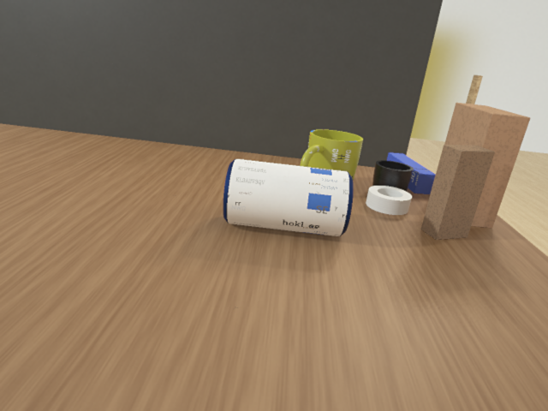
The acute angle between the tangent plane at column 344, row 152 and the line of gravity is 1 degree.
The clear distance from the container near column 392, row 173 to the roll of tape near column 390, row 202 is 0.9 centimetres.
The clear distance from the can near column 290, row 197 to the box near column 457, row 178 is 9.3 centimetres.
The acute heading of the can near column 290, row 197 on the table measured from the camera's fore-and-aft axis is 89 degrees.
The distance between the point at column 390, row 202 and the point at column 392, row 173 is 6.4 centimetres.
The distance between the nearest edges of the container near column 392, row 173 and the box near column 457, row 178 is 9.1 centimetres.
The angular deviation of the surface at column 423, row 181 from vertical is 0 degrees.
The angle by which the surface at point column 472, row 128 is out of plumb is 0 degrees.
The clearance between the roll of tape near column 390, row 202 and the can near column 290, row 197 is 7.2 centimetres.
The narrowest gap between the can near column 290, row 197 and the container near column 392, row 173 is 12.6 centimetres.
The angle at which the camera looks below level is 22 degrees.
